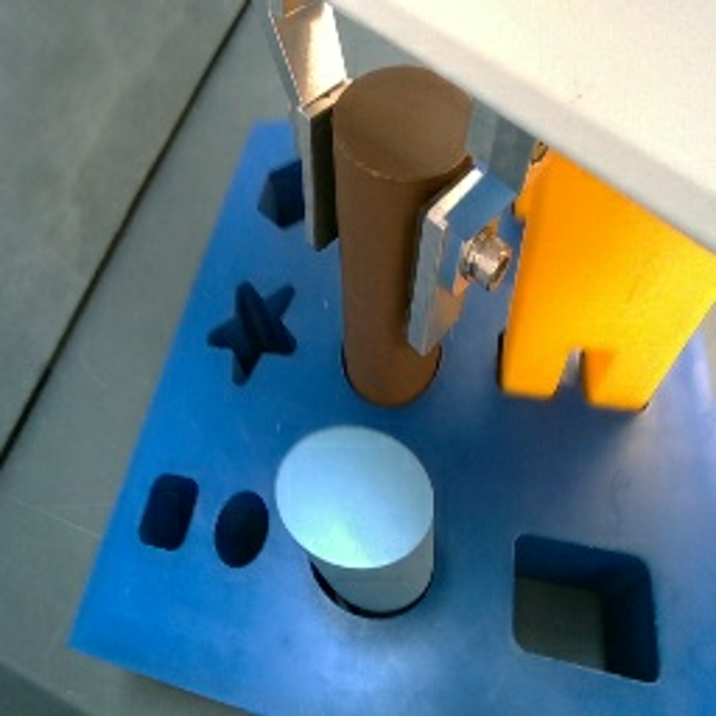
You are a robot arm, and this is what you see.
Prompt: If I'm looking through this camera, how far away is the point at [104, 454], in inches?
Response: About 10 in.

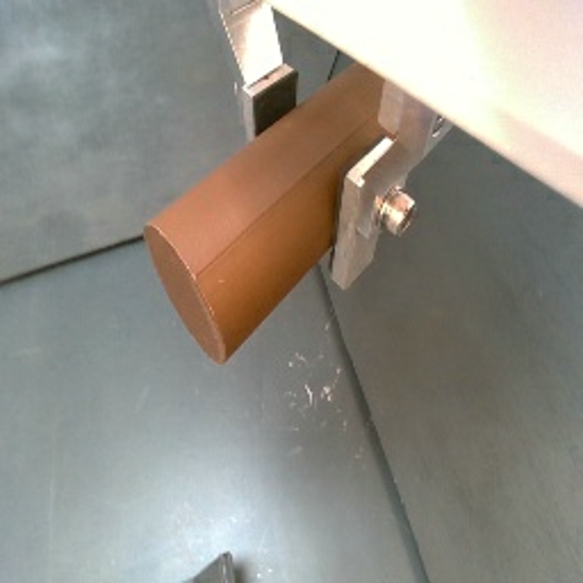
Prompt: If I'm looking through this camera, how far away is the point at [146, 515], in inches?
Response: About 10 in.

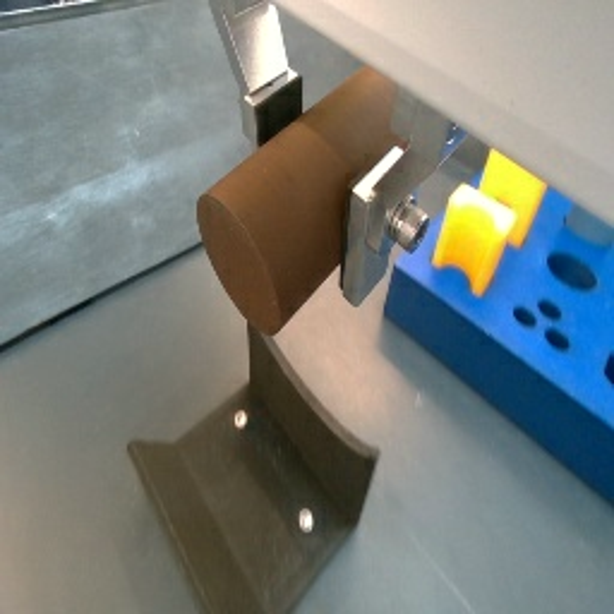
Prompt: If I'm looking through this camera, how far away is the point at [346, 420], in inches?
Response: About 12 in.

